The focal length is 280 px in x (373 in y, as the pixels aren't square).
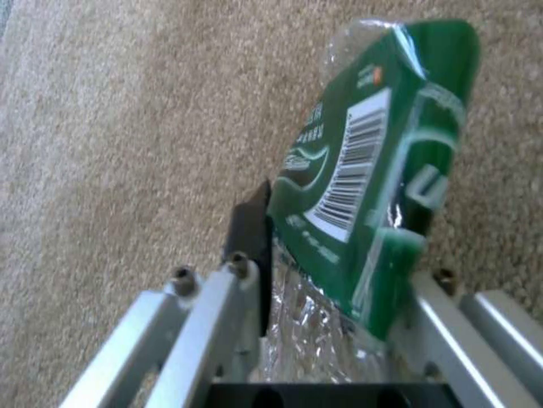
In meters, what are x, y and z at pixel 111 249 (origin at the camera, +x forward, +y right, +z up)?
(0.186, -0.111, -0.022)

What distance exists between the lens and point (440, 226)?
10.8 cm

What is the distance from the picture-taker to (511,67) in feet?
0.34

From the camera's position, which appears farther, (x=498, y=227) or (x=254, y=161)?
(x=254, y=161)

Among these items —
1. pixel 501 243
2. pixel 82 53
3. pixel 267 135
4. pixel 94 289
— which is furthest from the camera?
pixel 82 53

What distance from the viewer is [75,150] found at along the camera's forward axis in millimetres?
221

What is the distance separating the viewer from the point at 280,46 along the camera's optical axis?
0.15 metres

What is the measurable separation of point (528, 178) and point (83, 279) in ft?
0.83

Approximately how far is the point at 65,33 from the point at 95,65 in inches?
2.55

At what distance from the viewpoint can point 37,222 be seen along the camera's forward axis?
229 mm

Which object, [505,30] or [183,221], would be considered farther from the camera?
[183,221]

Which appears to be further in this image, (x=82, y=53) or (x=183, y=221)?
(x=82, y=53)

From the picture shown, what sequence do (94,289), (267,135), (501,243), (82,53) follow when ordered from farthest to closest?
(82,53), (94,289), (267,135), (501,243)

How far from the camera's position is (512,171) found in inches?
3.94

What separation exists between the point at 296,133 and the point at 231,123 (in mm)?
41

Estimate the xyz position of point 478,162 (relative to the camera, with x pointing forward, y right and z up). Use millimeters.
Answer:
(105, 80, 13)

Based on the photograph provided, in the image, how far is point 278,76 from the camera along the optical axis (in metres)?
0.15

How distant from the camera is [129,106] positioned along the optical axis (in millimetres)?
199

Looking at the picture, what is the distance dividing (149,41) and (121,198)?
0.291 feet

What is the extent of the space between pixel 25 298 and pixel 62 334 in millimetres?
57

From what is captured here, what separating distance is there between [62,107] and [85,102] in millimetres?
34

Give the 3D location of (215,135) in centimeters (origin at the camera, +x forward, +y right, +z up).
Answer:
(16.2, -3.4, 3.2)

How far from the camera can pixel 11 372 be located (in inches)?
8.43
